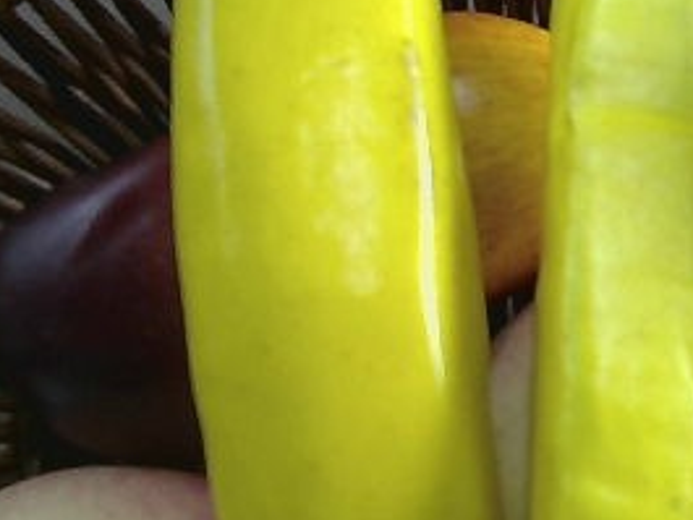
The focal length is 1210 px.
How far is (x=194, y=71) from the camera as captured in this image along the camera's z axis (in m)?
0.159

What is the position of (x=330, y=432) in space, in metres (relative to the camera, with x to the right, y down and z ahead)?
(-0.002, 0.021, 0.151)

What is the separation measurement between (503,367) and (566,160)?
0.115 ft

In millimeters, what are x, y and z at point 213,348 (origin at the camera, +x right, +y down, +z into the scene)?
(-16, 11, 156)

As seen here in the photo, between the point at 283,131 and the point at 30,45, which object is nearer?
the point at 283,131

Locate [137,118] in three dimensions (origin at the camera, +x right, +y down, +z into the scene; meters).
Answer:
(-0.041, -0.028, 0.244)

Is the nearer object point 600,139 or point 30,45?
point 600,139

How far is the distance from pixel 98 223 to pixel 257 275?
0.060 metres

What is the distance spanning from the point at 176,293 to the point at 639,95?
9.0cm

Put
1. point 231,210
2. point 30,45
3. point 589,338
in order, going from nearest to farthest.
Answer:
point 589,338
point 231,210
point 30,45

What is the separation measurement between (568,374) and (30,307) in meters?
0.108

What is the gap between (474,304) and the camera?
15.7cm

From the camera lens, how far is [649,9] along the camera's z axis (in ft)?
0.450

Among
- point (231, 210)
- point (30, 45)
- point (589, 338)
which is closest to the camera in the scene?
point (589, 338)

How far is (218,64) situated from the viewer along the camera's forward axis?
157mm

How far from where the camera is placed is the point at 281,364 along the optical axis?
0.152 metres

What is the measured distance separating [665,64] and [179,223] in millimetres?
65

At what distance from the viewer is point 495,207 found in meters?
0.190

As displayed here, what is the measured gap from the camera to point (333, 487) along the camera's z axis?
0.498ft

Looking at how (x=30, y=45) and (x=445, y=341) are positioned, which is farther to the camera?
(x=30, y=45)

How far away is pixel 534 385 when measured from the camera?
5.59 inches

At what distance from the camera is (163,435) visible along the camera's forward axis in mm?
206

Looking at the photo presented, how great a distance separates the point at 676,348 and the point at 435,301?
1.29 inches
